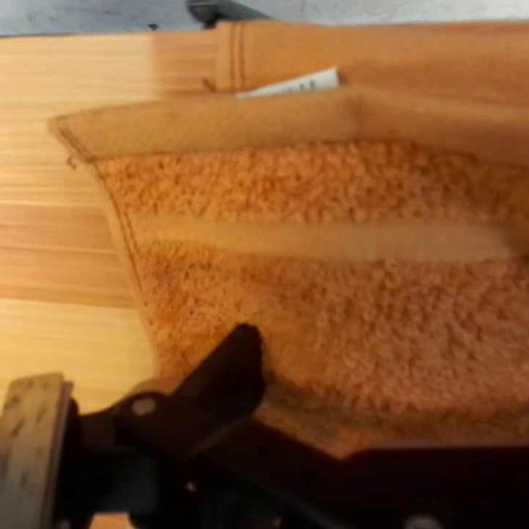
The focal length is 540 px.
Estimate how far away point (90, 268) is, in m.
0.163
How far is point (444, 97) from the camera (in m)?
0.126
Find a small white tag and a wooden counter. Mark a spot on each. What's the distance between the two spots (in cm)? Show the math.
Small white tag: pixel (306, 80), depth ≈ 13.2 cm
Wooden counter: pixel (18, 330), depth ≈ 17.7 cm
Gap across the image ≈ 11.5 cm
Depth gap = 17.7 - 13.2 = 4.5 cm
Total distance = √(gap across the image² + depth gap²) = √(11.5² + 4.5²) = 12.3 cm
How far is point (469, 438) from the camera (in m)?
0.147
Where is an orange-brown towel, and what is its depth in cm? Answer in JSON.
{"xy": [363, 324], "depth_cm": 14.3}
